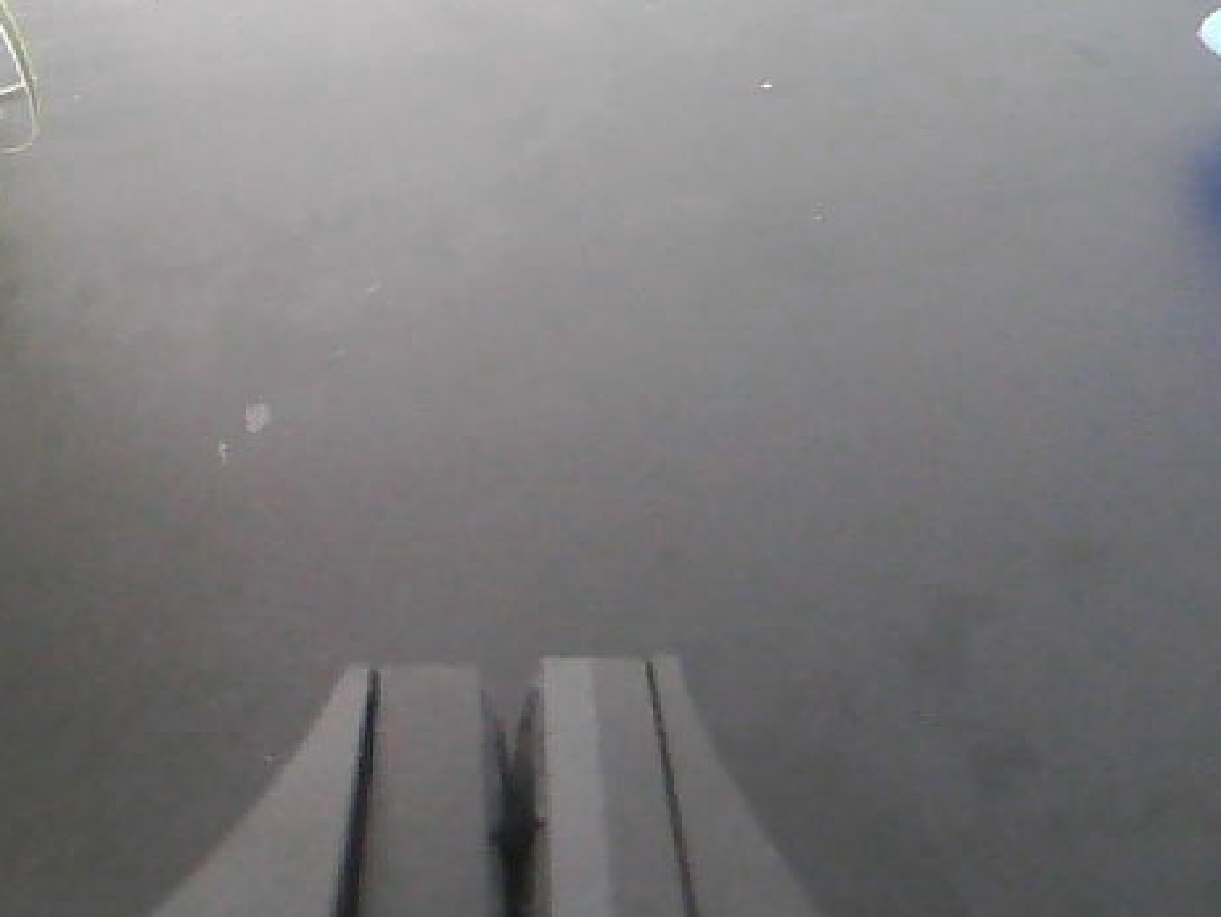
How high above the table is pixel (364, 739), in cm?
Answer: 14.5
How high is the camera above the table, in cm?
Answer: 22.5
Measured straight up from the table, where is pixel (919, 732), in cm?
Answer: 0.0
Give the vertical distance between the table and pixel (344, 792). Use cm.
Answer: 14.9
